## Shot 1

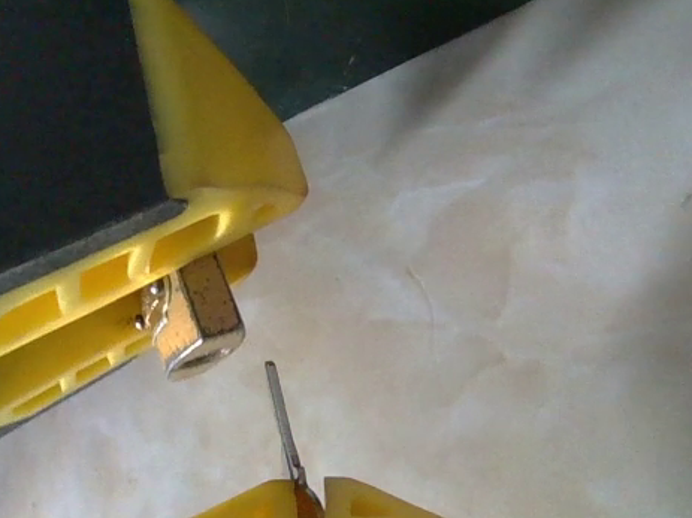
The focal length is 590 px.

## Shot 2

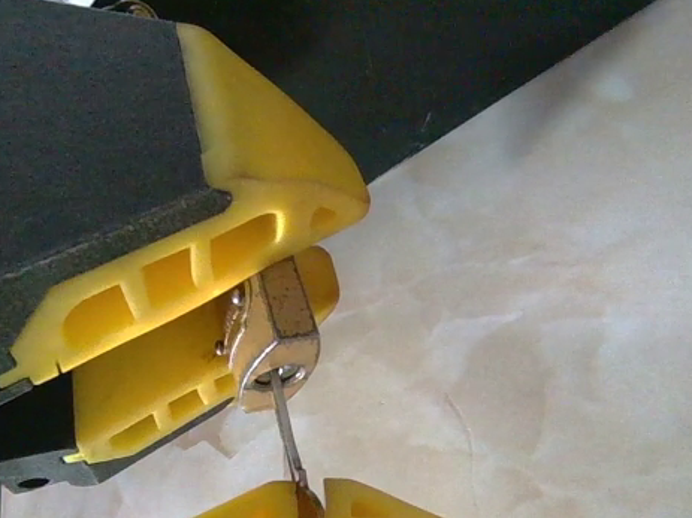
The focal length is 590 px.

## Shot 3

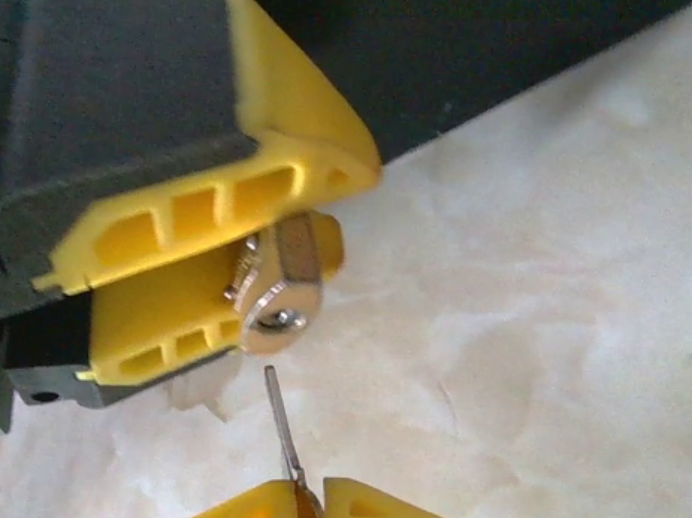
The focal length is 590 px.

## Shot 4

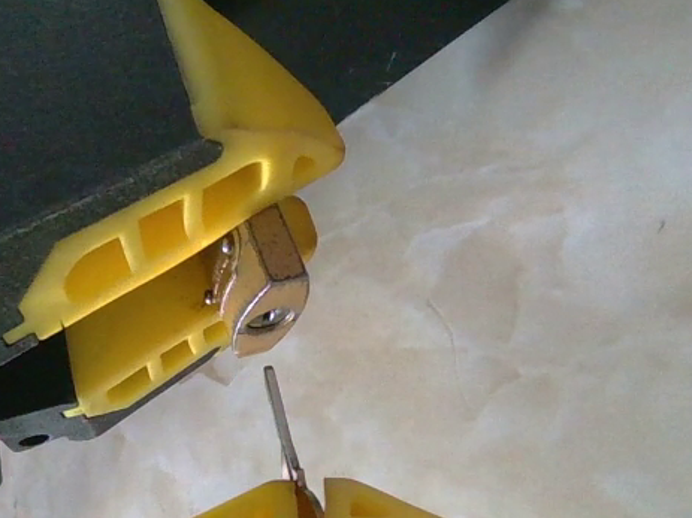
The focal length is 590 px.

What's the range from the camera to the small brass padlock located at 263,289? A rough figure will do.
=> ~10 centimetres
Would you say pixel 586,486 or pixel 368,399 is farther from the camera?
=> pixel 368,399
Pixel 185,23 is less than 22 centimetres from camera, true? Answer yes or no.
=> yes
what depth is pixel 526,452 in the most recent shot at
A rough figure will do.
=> ~11 centimetres
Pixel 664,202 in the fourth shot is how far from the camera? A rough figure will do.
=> ~11 centimetres
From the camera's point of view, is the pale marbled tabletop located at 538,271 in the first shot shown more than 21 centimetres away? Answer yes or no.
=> no
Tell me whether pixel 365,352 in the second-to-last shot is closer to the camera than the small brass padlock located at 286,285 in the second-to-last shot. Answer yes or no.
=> no
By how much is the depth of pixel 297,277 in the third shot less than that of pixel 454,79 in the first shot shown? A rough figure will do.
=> 3 centimetres
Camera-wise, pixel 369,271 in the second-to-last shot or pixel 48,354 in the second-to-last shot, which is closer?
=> pixel 48,354 in the second-to-last shot
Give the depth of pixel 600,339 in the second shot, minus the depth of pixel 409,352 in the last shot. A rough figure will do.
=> -3 centimetres
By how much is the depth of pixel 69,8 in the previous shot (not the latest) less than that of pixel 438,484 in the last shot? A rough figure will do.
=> 3 centimetres
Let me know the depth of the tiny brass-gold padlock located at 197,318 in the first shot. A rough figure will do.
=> ~9 centimetres
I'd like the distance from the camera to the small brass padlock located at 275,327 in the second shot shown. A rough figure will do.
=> ~9 centimetres
